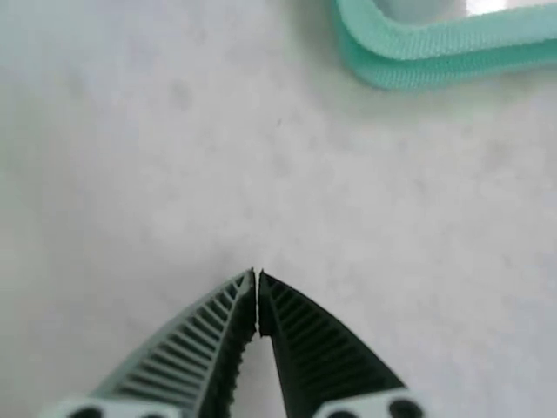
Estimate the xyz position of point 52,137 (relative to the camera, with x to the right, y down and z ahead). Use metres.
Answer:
(-0.100, -0.033, 0.174)

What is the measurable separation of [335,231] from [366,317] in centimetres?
3.6

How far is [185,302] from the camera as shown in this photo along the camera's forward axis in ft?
0.542

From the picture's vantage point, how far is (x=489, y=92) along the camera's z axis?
0.509 ft

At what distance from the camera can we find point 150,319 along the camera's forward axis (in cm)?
16.7

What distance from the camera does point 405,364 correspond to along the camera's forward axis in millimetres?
154

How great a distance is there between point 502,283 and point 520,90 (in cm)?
7.5

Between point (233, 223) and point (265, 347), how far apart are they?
0.052 metres

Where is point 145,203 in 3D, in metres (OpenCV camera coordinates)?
(-0.057, -0.003, 0.169)

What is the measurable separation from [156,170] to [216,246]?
42 millimetres

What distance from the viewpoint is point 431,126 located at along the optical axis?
157mm

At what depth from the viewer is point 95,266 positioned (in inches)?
6.69

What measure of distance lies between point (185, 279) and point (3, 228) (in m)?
0.084

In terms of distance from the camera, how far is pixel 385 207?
15.8 cm

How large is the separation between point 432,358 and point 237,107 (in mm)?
128

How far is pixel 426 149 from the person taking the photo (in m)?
0.157

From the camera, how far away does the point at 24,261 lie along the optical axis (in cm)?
17.3

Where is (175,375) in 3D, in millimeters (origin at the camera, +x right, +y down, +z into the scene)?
(-23, 36, 86)
